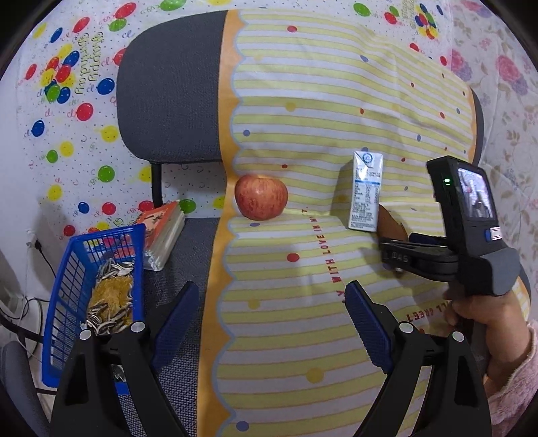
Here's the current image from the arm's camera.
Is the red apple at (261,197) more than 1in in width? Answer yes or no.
yes
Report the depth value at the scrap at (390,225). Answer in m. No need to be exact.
0.27m
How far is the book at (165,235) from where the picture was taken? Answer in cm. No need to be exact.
24cm
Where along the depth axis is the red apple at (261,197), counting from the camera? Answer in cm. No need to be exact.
29cm
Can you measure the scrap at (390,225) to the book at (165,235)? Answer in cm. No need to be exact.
31cm
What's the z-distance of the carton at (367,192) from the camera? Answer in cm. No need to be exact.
25cm
